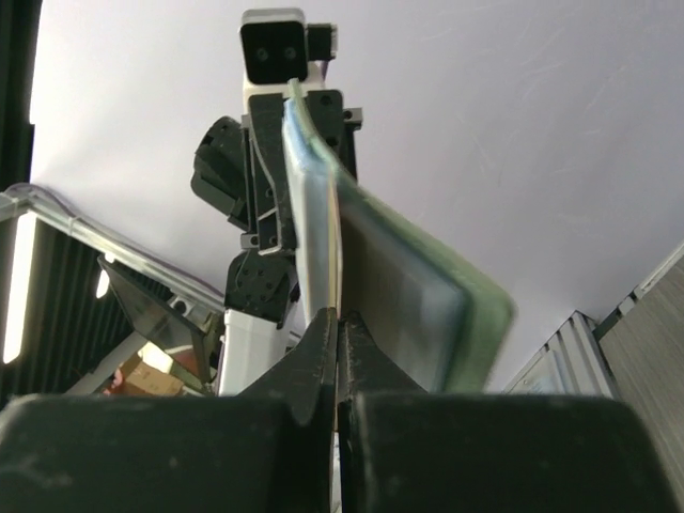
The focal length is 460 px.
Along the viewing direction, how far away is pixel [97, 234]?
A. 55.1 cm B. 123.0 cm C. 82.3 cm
C. 82.3 cm
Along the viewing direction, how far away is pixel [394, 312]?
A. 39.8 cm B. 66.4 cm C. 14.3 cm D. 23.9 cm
C. 14.3 cm
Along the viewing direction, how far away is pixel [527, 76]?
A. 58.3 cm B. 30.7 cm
A. 58.3 cm
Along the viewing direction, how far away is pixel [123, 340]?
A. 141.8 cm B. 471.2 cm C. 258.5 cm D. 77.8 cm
B. 471.2 cm
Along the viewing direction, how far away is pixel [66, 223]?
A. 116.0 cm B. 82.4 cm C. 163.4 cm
B. 82.4 cm
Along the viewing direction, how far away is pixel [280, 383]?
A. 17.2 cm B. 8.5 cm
B. 8.5 cm
